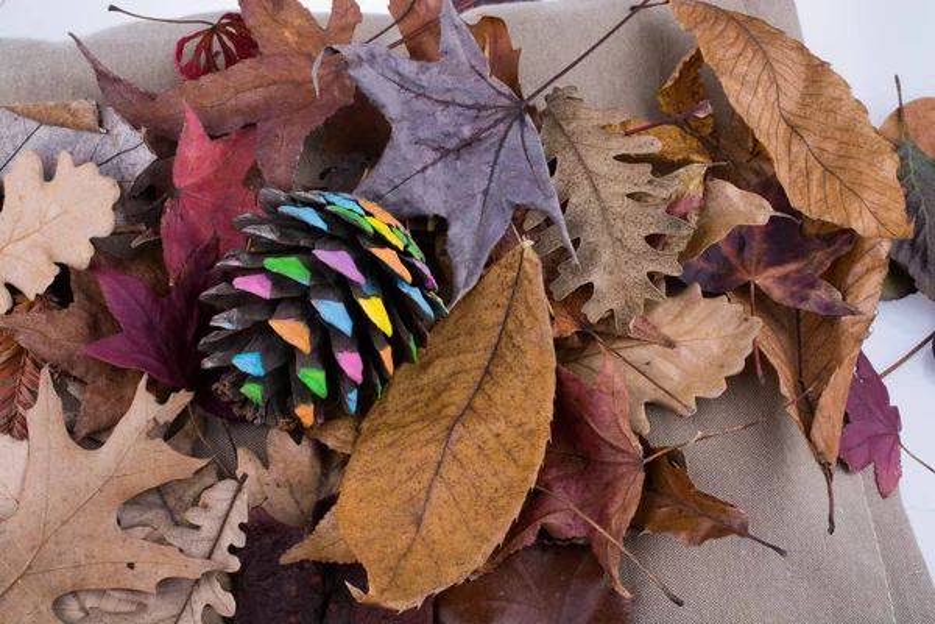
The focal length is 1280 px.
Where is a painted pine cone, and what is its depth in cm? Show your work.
Location: (318, 309)
Opposite edges: (237, 412), (390, 216)
Apparent size = √((390 − 237)² + (412 − 216)²) = 249 px
True size ≈ 6.7 cm
Distance = focal length × true size ÷ apparent size = 1280 × 6.7 ÷ 249 = 34.4 cm
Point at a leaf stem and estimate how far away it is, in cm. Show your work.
Location: (617, 545)
Opposite edges: (536, 485), (684, 604)
Apparent size = √((684 − 536)² + (604 − 485)²) = 190 px
True size ≈ 5.3 cm
Distance = focal length × true size ÷ apparent size = 1280 × 5.3 ÷ 190 = 35.7 cm
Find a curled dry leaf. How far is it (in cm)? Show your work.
Location: (452, 442)
Opposite edges: (381, 604), (536, 258)
Apparent size = √((536 − 381)² + (604 − 258)²) = 379 px
True size ≈ 10.4 cm
Distance = focal length × true size ÷ apparent size = 1280 × 10.4 ÷ 379 = 35.1 cm
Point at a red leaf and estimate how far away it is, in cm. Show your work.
Location: (586, 468)
Opposite edges: (577, 537), (608, 356)
Apparent size = √((608 − 577)² + (537 − 356)²) = 184 px
True size ≈ 5.3 cm
Distance = focal length × true size ÷ apparent size = 1280 × 5.3 ÷ 184 = 36.9 cm
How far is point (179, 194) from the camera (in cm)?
37.8
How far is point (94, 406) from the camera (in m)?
0.368
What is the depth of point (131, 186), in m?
0.387
